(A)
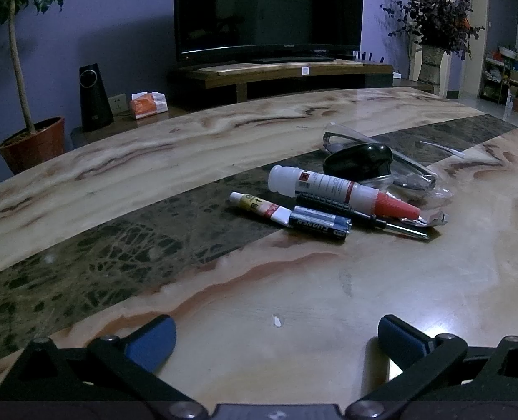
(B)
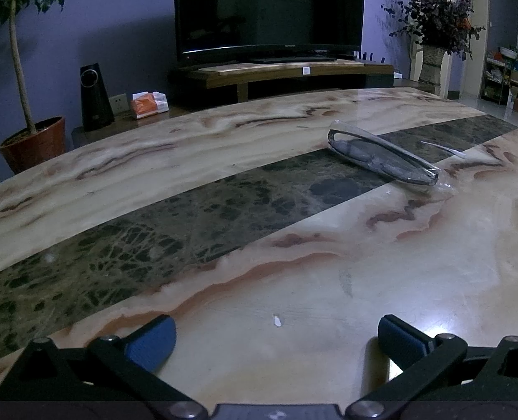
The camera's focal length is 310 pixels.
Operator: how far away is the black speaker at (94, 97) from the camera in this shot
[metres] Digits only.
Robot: 0.991
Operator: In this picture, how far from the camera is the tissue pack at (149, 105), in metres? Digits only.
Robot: 1.079
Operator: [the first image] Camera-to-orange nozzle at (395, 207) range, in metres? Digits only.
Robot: 0.224
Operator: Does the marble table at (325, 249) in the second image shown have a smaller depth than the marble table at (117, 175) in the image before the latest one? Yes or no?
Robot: yes
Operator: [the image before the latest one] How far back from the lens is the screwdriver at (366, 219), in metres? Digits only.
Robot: 0.225
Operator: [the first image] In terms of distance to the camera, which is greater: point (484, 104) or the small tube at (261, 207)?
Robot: point (484, 104)
